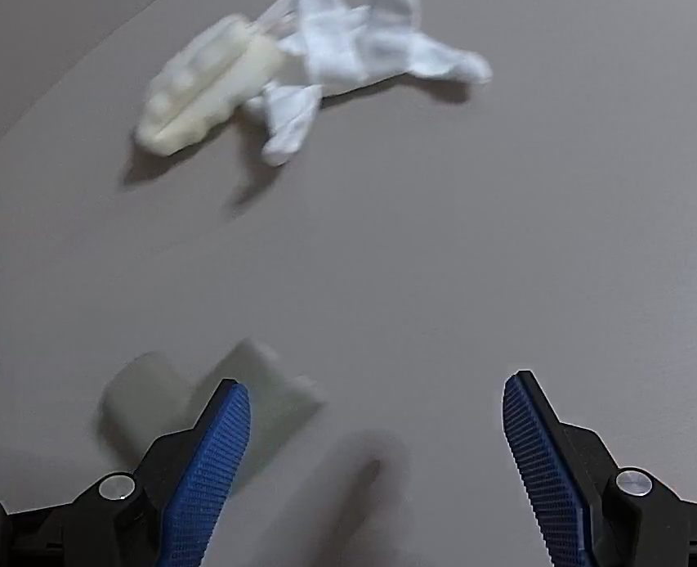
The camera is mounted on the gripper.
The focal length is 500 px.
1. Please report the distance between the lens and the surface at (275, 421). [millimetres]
The surface at (275, 421) sits about 167 mm away.
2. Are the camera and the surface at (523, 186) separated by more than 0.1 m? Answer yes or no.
yes
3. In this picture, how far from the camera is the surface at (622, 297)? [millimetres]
163 mm, roughly.
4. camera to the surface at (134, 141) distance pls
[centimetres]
The depth is 27.5 cm.
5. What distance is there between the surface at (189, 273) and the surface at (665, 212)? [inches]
About 8.1 in, straight-line.
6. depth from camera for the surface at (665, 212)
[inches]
6.7 in or so.
